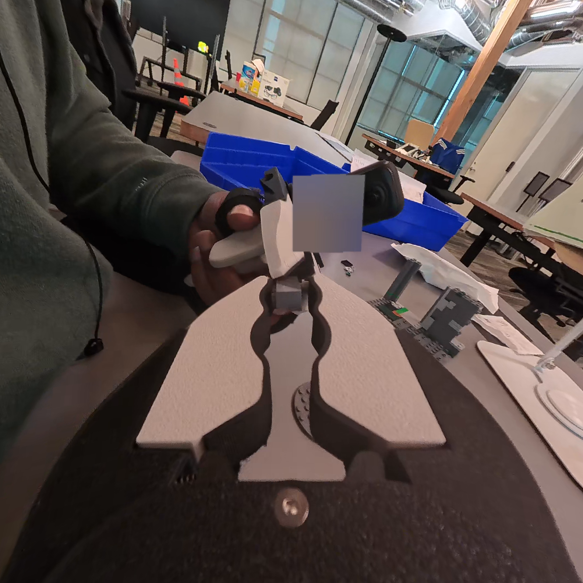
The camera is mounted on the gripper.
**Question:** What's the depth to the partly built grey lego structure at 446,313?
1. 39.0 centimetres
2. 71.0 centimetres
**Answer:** 1

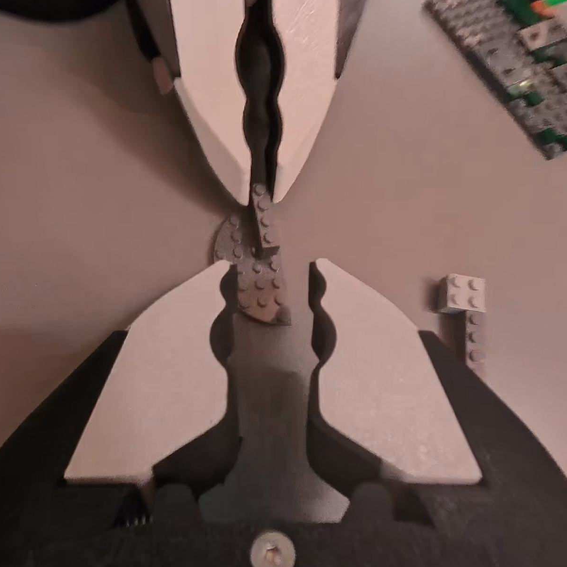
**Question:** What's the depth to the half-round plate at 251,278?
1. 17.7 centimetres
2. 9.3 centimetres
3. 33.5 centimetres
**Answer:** 1

